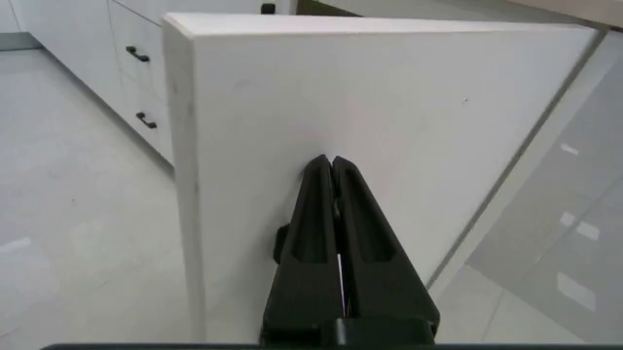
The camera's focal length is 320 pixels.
> Is point 605,313 nearer to the camera than point 564,77, or the other way round?
Point 564,77.
> Tell me the distance from the viewpoint to point 502,283. I need it in centimetres. No need to be exact. Spell it out.
One hundred one centimetres.
> Distance from camera to point 41,202: does it exceed 200 centimetres? True or false?
False.
> Point 384,161 — depth in centimetres? No need to be exact. Spell it out.
Sixteen centimetres.
> How much distance separates the camera from point 41,188 in centimetres? No need to be exact. Spell it out.
One hundred centimetres.
> From where this photo was taken, how far away is point 101,217 in centimetres? No need to be exact. Spell it out.
Ninety-four centimetres.
> Estimate, in the real 3D scene, the distance from point 502,283 to point 384,161. I need it in centimetres. No need to be exact. Spell it out.
One hundred nine centimetres.
